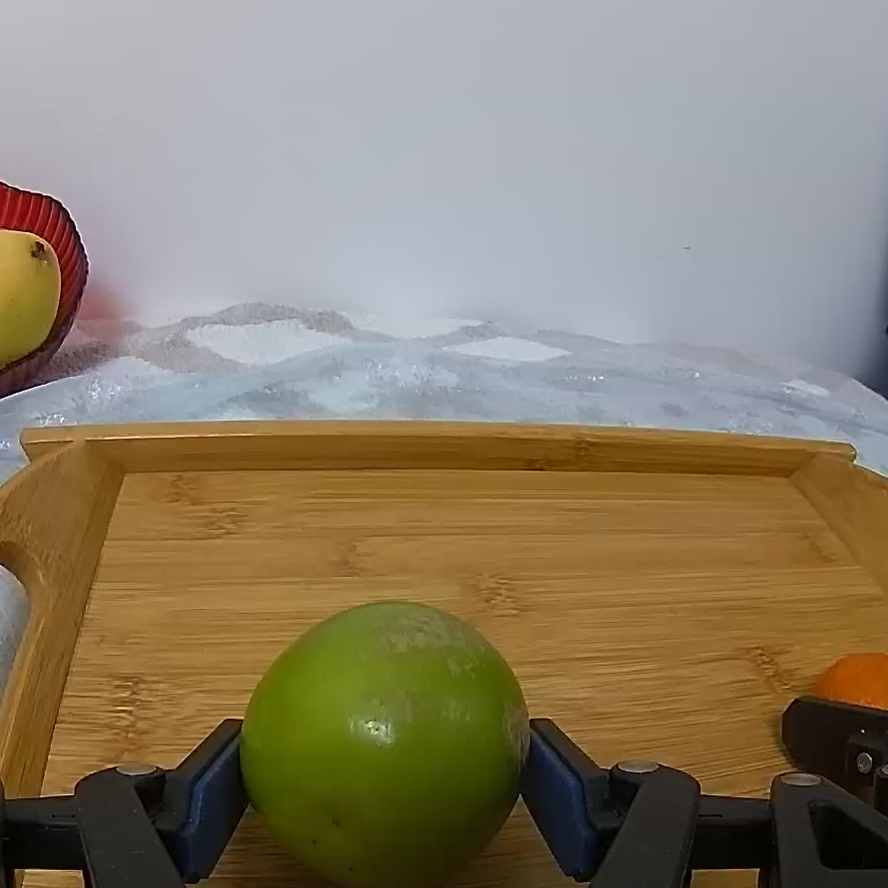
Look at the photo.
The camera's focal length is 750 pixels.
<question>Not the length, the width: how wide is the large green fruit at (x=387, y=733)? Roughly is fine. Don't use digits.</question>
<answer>Two inches</answer>
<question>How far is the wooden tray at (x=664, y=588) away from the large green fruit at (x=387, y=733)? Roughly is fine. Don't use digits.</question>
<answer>Six inches</answer>
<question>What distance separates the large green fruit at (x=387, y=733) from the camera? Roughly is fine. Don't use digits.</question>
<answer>Five inches</answer>
